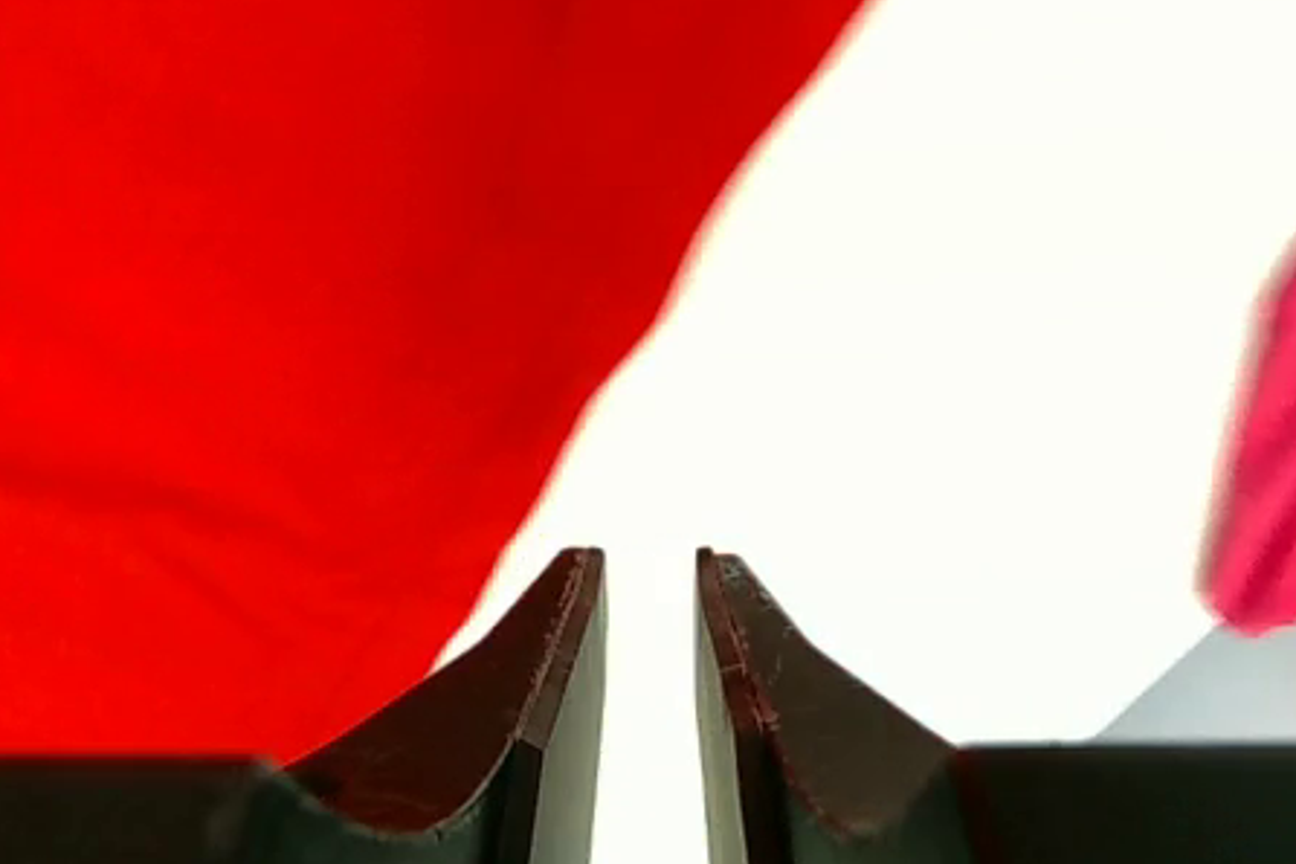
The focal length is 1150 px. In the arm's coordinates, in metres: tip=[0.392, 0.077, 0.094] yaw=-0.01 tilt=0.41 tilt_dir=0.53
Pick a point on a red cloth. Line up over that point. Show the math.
Red cloth: pixel (239, 111)
Where the gripper would land: (484, 256)
Error right in the picture ≈ -0.038 m
Error up in the picture ≈ 0.036 m
Picture right, in the arm's axes = (cos(yaw), sin(yaw)) = (cos(-0.01), sin(-0.01)) = (1.000, -0.010)
Picture up, in the arm's axes = (-sin(yaw), cos(yaw)) = (0.010, 1.000)
Move = error right × picture right + error up × picture up = -0.038 × (1.000, -0.010) + 0.036 × (0.010, 1.000) = (-0.038, 0.036) m
Goal = tip + move = (0.392, 0.077) + (-0.038, 0.036) = (0.354, 0.113) m
Length of the move = √((-0.038)² + 0.036²) = 0.052 m
Lined up already (within 0.02 m)? 0.052 ≥ 0.02, so no
